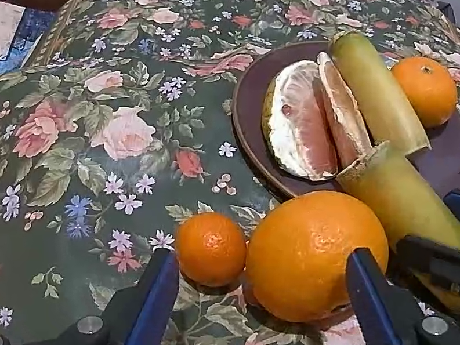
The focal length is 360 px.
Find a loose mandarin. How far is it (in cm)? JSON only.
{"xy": [211, 249], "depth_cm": 15.8}
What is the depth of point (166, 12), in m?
0.432
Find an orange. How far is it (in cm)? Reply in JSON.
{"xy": [315, 255], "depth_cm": 13.7}
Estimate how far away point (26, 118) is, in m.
0.228
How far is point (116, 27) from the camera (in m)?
0.401
